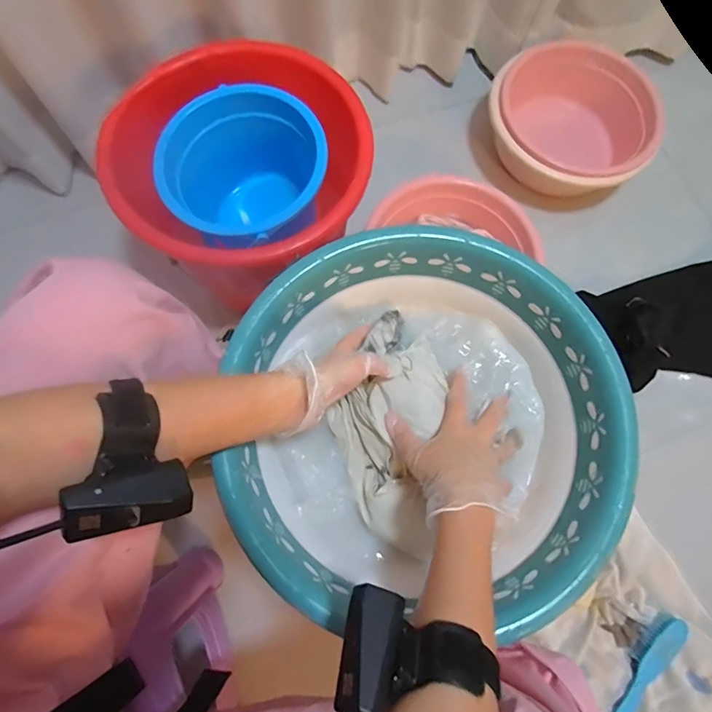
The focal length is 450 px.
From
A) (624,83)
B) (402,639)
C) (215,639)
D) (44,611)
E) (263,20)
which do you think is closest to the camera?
(402,639)

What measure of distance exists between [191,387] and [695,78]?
1.601 metres

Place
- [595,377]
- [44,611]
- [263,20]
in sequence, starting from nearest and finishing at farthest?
[44,611] → [595,377] → [263,20]

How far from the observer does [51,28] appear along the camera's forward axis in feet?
2.775

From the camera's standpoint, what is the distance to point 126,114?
578mm

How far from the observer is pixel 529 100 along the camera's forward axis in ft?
3.073

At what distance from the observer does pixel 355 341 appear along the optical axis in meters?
0.467

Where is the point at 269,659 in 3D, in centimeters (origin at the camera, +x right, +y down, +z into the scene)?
(-12.8, 44.7, 65.9)

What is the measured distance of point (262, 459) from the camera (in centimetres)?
43.9

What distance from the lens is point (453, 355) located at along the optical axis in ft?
1.698

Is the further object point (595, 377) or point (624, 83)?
point (624, 83)

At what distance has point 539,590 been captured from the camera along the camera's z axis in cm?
37.2

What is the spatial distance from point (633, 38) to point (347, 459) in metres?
1.091

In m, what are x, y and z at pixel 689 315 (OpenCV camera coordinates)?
(0.620, -0.075, 0.832)

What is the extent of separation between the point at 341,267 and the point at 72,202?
73.9 cm

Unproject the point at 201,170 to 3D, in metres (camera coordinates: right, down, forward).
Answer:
(-0.211, -0.253, 0.610)

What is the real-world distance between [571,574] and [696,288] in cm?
72.4

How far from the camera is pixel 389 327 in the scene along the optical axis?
49.1cm

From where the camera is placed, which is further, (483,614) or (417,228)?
(417,228)

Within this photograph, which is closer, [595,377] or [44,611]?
[44,611]

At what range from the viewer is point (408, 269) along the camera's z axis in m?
0.479

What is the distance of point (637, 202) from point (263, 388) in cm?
98.8

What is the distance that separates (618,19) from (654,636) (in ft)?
3.700
